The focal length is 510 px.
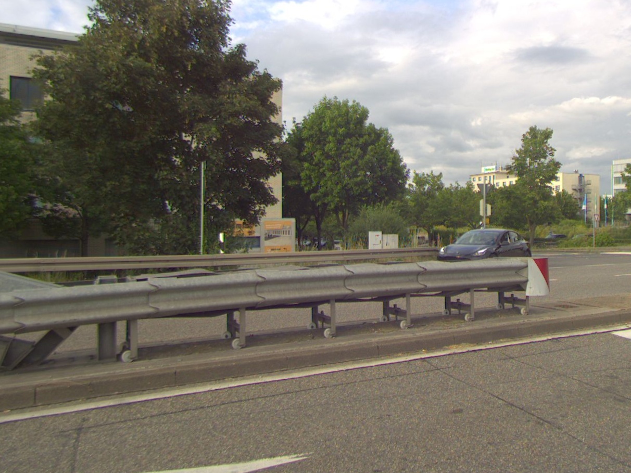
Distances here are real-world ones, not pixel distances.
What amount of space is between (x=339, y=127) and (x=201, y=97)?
986 inches

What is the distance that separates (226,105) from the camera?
15.6 meters

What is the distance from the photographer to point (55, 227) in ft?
95.8

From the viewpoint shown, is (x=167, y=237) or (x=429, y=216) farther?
(x=429, y=216)

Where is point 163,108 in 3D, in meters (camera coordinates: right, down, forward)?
(-4.61, -3.80, 16.39)

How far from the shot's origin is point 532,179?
54475 millimetres

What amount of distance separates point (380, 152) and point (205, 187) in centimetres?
2670

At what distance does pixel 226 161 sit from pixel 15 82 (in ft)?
93.8

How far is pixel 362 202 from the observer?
45.1 m

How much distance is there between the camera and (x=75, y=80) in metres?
15.2

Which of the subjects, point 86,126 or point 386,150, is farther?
point 386,150

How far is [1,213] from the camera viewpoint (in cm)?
2280

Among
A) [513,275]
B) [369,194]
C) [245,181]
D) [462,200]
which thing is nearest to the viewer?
[513,275]

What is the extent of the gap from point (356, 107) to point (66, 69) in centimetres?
2942

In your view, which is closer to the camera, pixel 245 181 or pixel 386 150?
pixel 245 181

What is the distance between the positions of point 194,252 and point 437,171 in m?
64.5

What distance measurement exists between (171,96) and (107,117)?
188cm

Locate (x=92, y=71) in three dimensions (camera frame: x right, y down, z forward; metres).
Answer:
(-6.07, -4.40, 14.97)

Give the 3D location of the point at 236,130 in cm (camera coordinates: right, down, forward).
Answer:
(-295, -390, 1998)

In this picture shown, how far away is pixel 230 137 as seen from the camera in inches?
695

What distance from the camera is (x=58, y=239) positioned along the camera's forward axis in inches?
1349

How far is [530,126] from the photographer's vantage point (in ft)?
178

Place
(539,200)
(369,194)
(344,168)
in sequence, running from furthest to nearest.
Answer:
(539,200) → (369,194) → (344,168)
